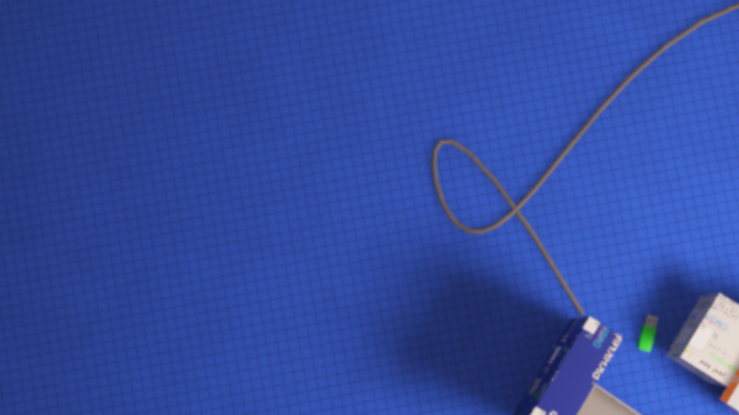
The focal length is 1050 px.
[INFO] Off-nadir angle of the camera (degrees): 9°
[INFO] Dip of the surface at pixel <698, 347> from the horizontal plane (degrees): 1°
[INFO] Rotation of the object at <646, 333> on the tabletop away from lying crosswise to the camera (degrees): 74°
